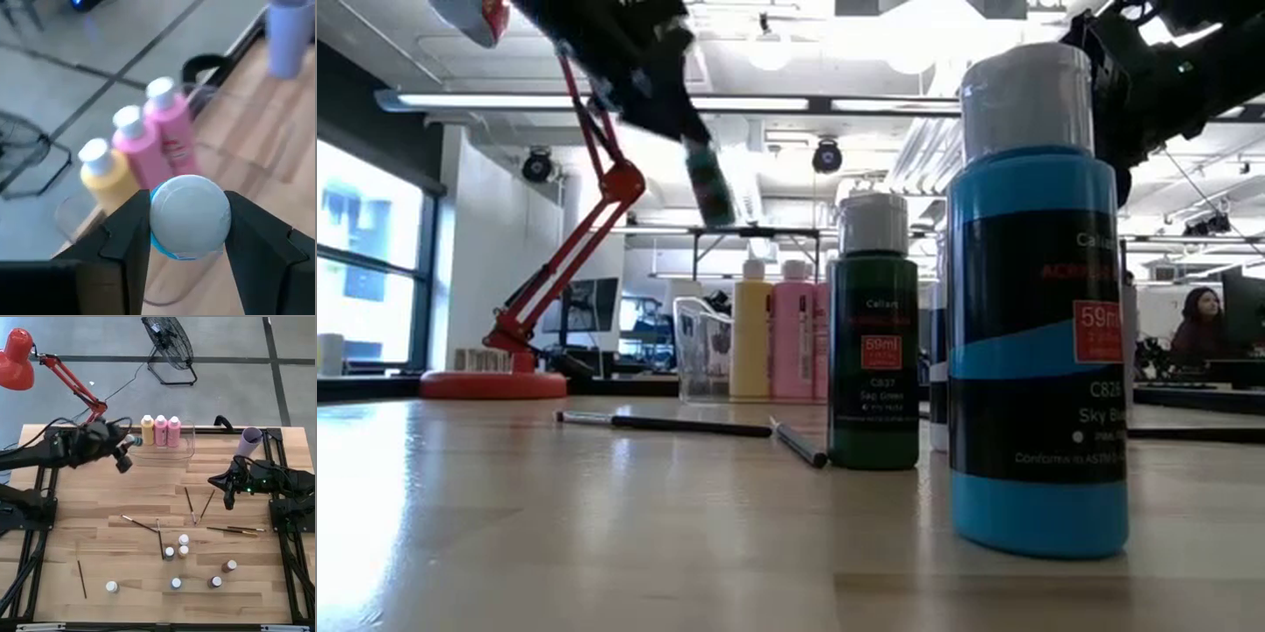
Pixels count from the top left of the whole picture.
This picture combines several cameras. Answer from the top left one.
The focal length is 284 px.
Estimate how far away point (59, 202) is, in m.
1.528
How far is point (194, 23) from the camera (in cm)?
249.8
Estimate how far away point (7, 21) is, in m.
3.412
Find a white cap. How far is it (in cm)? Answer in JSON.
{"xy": [188, 214], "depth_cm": 8.9}
